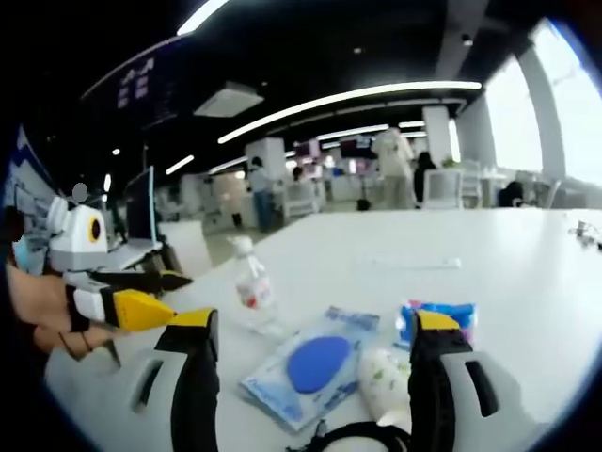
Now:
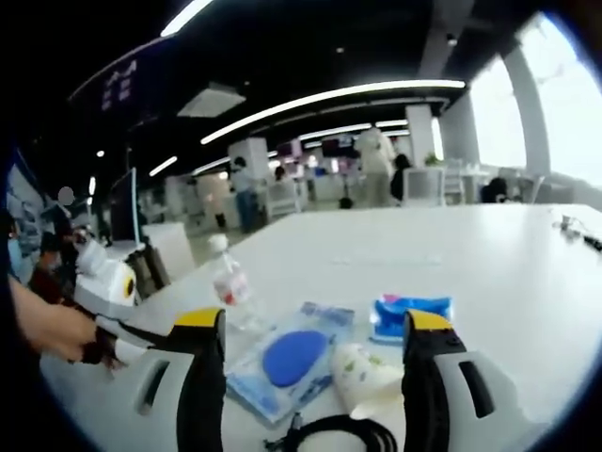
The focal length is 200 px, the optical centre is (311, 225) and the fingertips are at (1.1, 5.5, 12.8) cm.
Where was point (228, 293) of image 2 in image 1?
[251, 297]
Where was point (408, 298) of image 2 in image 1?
[432, 304]
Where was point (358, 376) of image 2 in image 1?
[388, 384]
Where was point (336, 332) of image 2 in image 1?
[360, 338]
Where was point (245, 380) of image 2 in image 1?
[268, 387]
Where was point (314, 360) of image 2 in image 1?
[339, 366]
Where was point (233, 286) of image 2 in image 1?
[257, 290]
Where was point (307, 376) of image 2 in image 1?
[332, 382]
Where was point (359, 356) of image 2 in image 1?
[387, 363]
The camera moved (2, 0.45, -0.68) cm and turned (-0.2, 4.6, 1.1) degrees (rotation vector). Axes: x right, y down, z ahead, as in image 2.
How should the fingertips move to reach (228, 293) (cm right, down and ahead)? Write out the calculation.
Match in image 1: (251, 297)
Lens distortion: small
Without the rotation = (251, 297) rotated by (0.2, -4.6, -1.1) degrees = (235, 300)
Disparity in x = 235 − 228 = 7 px, too small to triangulate
Depth ≈ 28.8 cm
Right of the camera ≈ -13.4 cm
Down from the camera ≈ 10.9 cm
Offset = (right, down, depth) − fingertips = (-13.4, 10.9, 28.8) − (1.1, 5.5, 12.8) = (-14.5, 5.4, 16.0) cm
Between the fingers? no
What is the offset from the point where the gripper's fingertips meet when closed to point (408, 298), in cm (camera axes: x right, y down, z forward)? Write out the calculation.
Match in image 1: (432, 304)
Lens distortion: too large to triangulate
Depth ≈ 30.3 cm
Right of the camera ≈ 17.0 cm
Down from the camera ≈ 12.8 cm
Offset = (right, down, depth) − fingertips = (17.0, 12.8, 30.3) − (1.1, 5.5, 12.8) = (15.9, 7.3, 17.5) cm
Between the fingers? no
